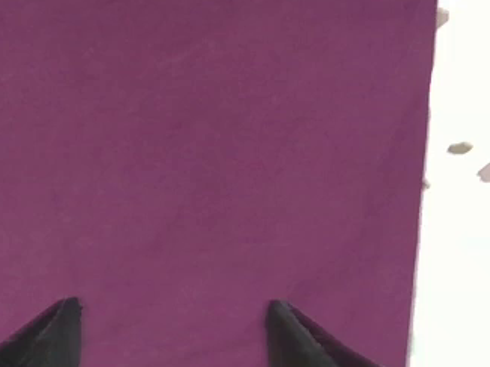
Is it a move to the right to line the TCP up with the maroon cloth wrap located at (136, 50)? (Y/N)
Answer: N
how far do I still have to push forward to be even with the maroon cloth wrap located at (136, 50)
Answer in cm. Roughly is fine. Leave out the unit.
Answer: 15
